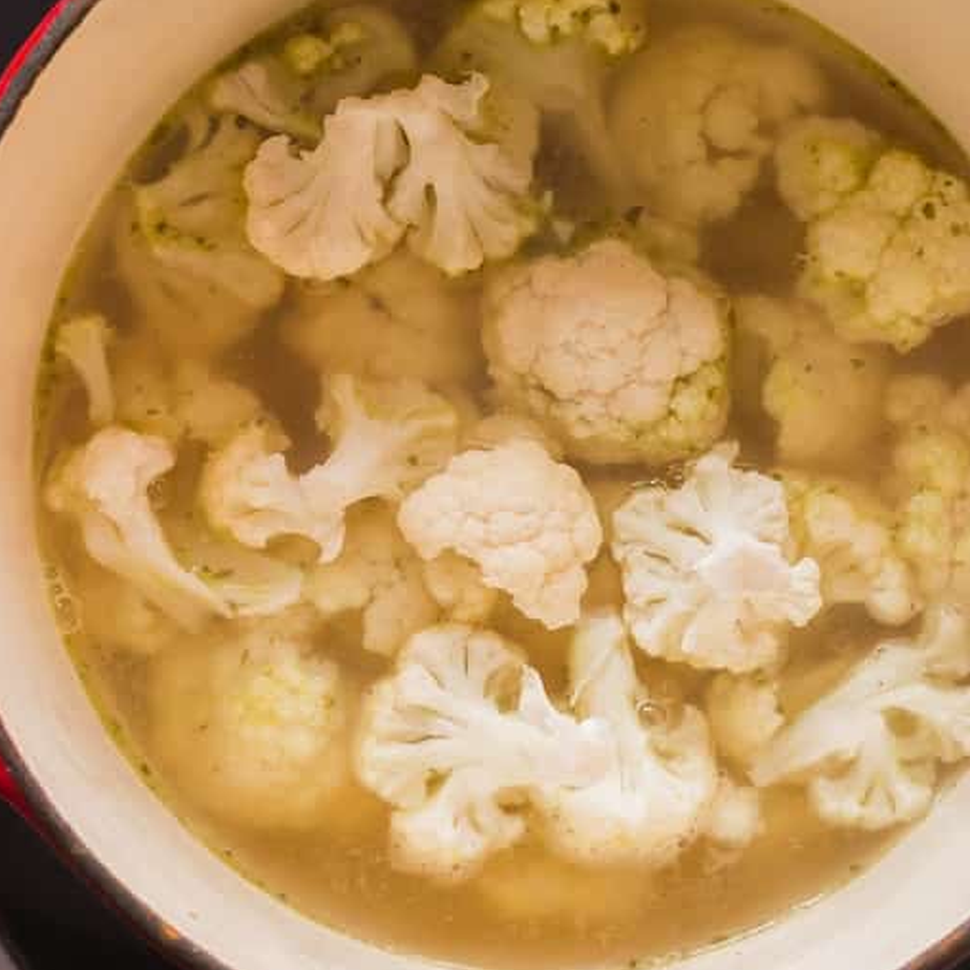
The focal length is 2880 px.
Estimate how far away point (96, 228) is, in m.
0.55
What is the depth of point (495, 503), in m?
0.54
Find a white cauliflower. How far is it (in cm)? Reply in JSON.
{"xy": [398, 186], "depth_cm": 54.1}
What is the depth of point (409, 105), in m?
0.54
